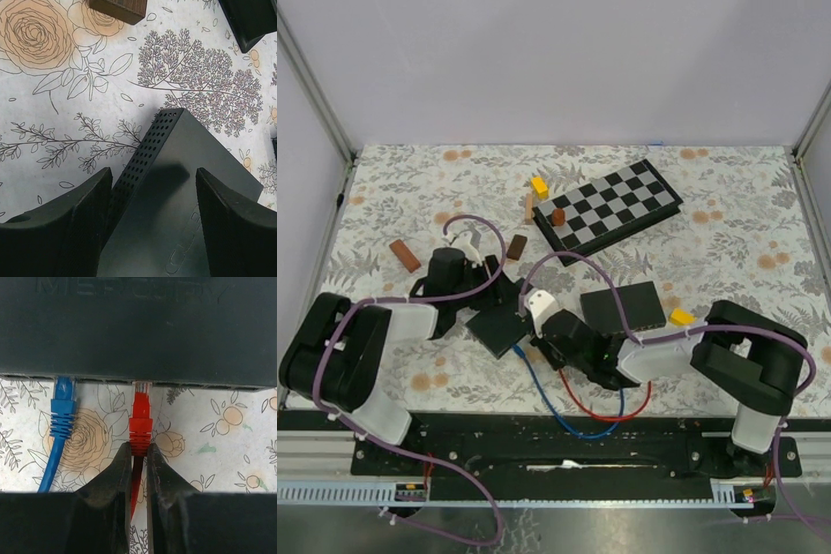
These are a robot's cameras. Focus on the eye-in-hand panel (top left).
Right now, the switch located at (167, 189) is 13 millimetres from the gripper tips.
